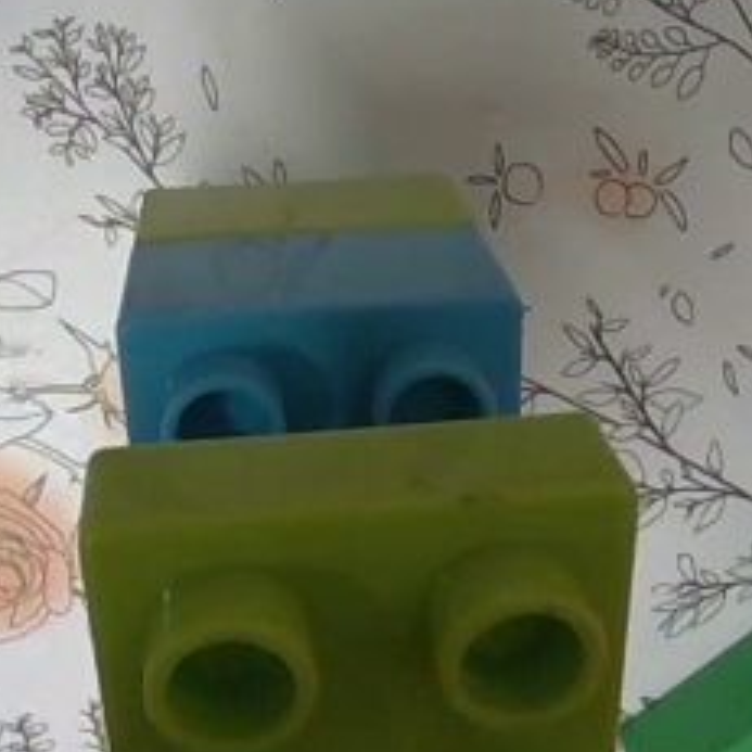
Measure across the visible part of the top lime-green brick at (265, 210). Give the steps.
Actual size ≈ 3.0 cm
Endpoints: (140, 217), (462, 200)
Size in the image = √((462 − 140)² + (217 − 200)²) = 322 px
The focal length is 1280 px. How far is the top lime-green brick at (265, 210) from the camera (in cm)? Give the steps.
Depth = focal length × actual size / size in the image = 1280 × 3.0 / 322 = 11.9 cm
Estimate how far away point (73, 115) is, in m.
0.164
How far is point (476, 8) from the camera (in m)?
0.163
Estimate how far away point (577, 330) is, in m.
0.183
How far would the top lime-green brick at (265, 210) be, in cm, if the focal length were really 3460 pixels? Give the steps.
Depth = focal length × actual size / size in the image = 3460 × 3.0 / 322 = 32.2 cm
